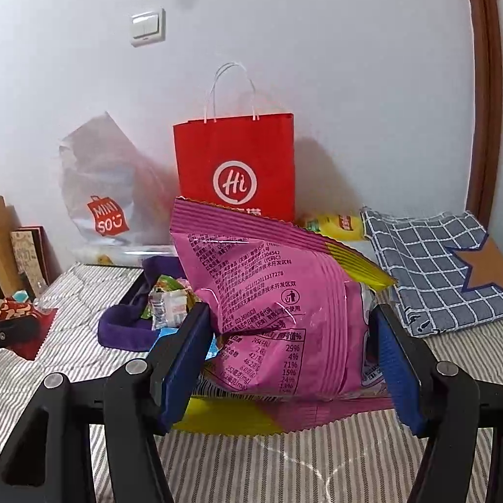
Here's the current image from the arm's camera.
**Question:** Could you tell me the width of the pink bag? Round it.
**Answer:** 6 centimeters.

